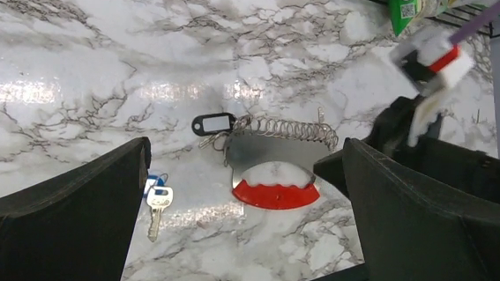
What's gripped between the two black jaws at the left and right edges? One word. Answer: Nothing
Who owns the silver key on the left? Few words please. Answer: Can't tell from the photo.
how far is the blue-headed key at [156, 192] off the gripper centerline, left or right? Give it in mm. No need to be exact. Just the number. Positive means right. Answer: -94
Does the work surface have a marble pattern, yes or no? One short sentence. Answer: Yes, the surface has a marble pattern.
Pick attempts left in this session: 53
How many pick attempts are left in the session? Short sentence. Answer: There are 53 pick attempts left.
